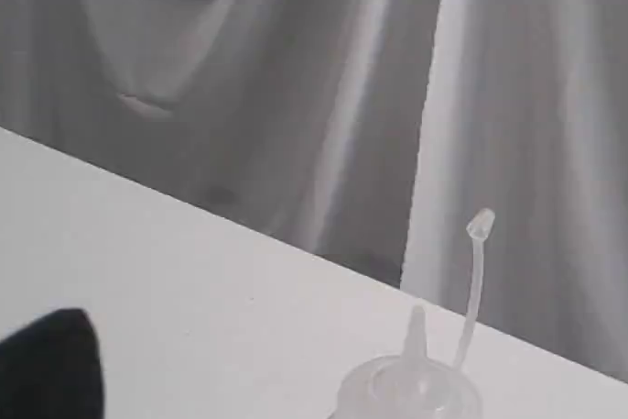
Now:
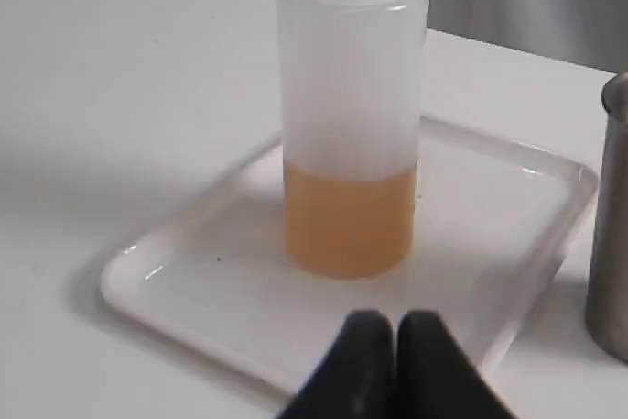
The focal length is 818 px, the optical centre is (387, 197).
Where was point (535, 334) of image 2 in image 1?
out of view
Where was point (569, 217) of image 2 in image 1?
out of view
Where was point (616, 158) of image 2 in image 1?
out of view
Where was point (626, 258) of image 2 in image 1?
out of view
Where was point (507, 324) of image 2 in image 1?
out of view
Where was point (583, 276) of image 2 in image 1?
out of view
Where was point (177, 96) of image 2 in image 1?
out of view
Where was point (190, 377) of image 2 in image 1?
out of view
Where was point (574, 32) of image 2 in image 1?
out of view
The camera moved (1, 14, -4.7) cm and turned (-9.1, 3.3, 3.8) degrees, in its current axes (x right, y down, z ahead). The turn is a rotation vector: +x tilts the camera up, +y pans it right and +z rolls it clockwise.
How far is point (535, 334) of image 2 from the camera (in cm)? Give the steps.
Same point in image 1: out of view, so can't triangulate
Depth ≈ 39.3 cm
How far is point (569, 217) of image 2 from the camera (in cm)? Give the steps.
Same point in image 1: out of view, so can't triangulate
Depth ≈ 47.9 cm
